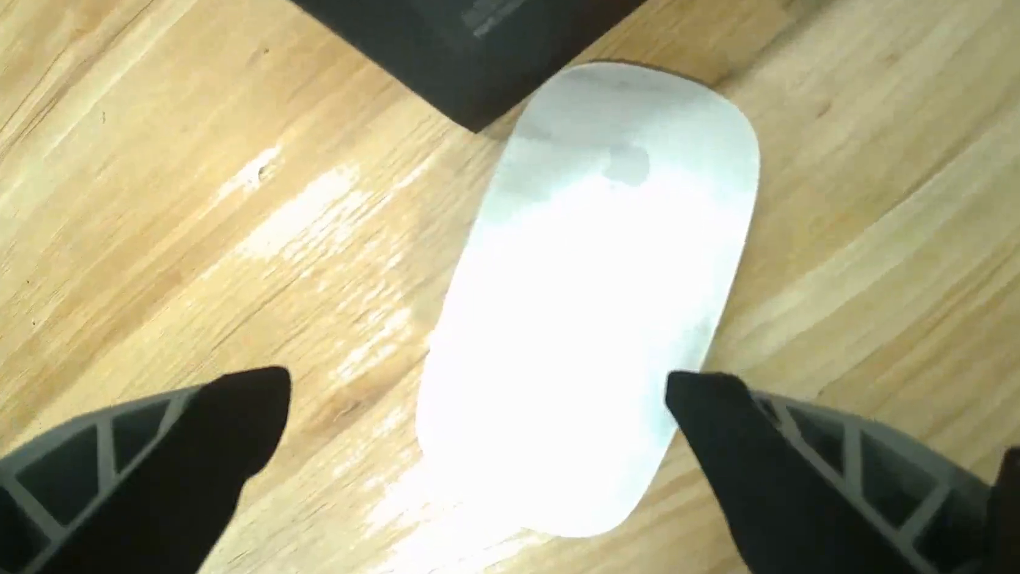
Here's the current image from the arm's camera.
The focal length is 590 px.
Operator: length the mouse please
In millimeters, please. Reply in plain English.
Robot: The longest measurement of the mouse is around 110 millimetres.
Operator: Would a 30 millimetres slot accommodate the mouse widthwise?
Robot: Nope.
